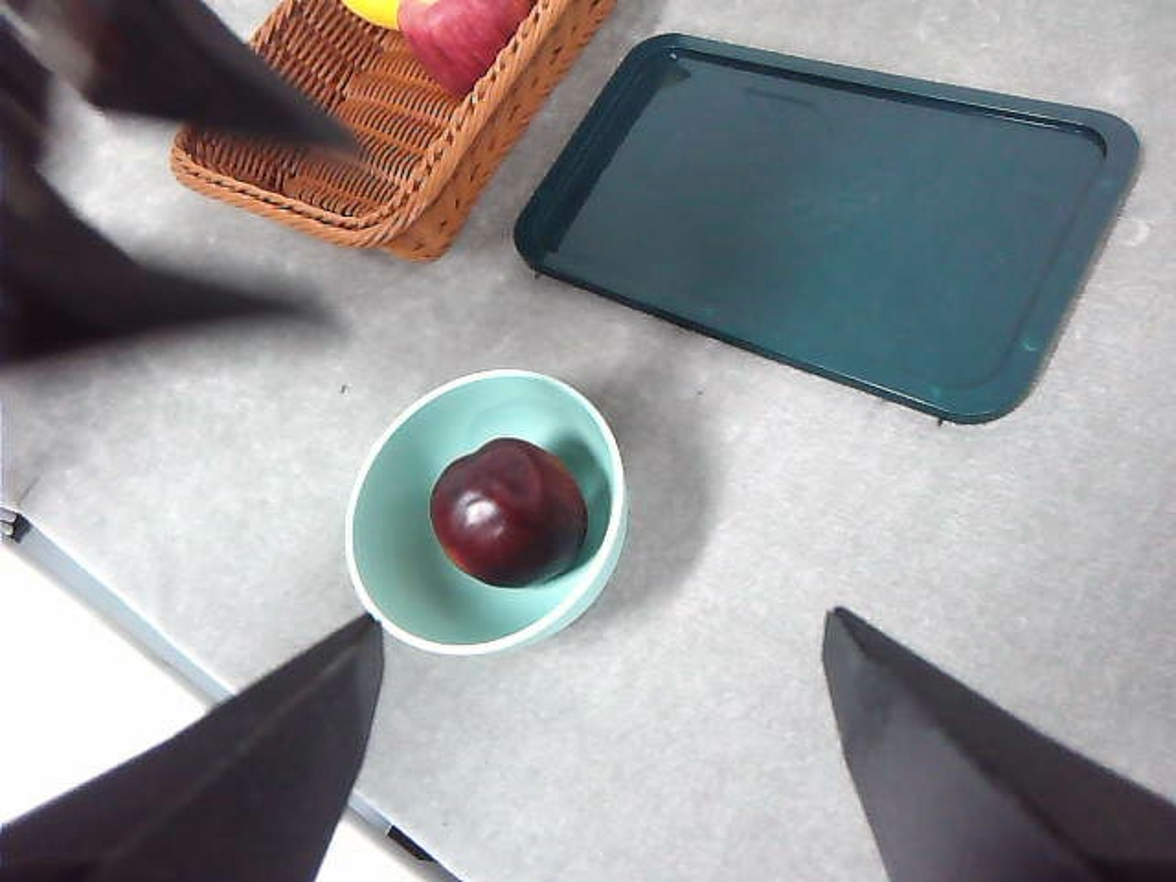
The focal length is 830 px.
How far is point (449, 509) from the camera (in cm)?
31.1
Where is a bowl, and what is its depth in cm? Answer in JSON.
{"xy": [395, 552], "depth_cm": 33.9}
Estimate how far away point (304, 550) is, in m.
0.414
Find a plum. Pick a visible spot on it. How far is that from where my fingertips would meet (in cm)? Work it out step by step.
Where the fingertips would meet: pixel (609, 637), depth ≈ 12.3 cm
Plum: pixel (509, 513), depth ≈ 30.6 cm
Forward = object depth − fingertip depth = 30.6 − 12.3 = 18.3 cm
Right of the fingertips ≈ -3.5 cm
Down from the fingertips ≈ -0.2 cm
Total distance = √(forward² + right² + down²) = √(18.3² + (-3.5)² + (-0.2)²) = 18.6 cm
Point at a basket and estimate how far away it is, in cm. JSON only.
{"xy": [388, 146], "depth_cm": 50.7}
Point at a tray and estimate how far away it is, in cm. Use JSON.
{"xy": [825, 221], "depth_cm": 39.7}
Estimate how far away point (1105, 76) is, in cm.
38.6
